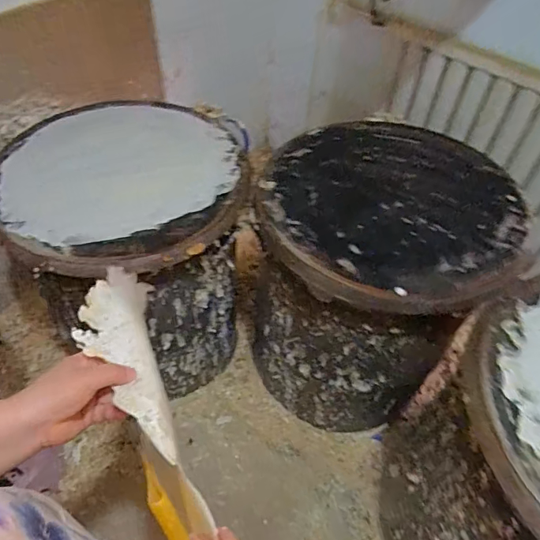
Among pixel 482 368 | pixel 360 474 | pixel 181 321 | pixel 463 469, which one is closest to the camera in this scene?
pixel 482 368

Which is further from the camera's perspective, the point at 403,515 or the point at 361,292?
the point at 403,515

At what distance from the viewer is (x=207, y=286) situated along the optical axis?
3.605ft

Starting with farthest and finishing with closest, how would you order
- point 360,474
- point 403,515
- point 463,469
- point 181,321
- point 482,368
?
point 360,474 → point 181,321 → point 403,515 → point 463,469 → point 482,368

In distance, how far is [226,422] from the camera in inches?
54.79

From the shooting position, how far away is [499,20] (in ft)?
5.28

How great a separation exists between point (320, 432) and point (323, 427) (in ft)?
0.06

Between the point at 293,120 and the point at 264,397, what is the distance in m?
1.23

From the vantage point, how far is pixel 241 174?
1.04 metres

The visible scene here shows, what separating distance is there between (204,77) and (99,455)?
1418 millimetres

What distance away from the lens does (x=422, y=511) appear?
36.36 inches

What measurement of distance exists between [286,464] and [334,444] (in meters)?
0.15

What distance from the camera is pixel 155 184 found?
1101mm

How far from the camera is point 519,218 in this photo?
38.05 inches

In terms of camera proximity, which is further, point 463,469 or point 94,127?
point 94,127

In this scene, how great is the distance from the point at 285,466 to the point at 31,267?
0.90 metres

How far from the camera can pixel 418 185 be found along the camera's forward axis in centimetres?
97.0

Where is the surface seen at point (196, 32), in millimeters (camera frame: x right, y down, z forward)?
(-257, -813, 1622)

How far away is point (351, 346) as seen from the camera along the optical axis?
39.98 inches

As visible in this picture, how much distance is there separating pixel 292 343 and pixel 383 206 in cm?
39.3

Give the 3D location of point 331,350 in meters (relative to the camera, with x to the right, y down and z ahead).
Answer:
(0.139, 0.185, 1.054)

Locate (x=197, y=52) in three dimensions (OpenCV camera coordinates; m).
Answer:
(-0.264, -0.782, 1.696)

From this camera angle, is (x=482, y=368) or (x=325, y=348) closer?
(x=482, y=368)
